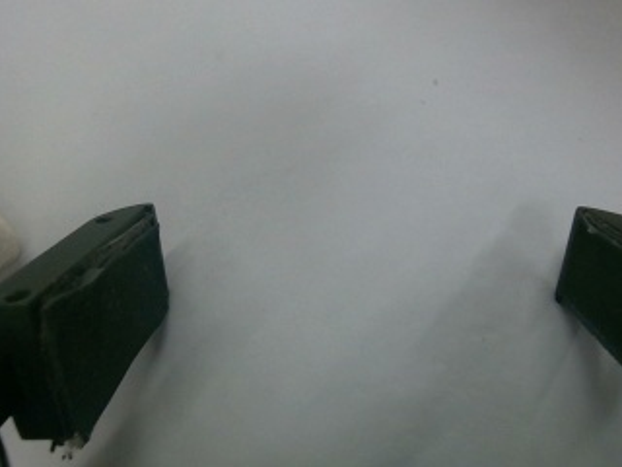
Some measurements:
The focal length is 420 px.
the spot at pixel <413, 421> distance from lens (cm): 8.6
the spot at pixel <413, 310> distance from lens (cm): 9.6
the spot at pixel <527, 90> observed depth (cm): 12.3
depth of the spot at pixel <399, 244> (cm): 10.3
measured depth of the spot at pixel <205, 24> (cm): 13.5
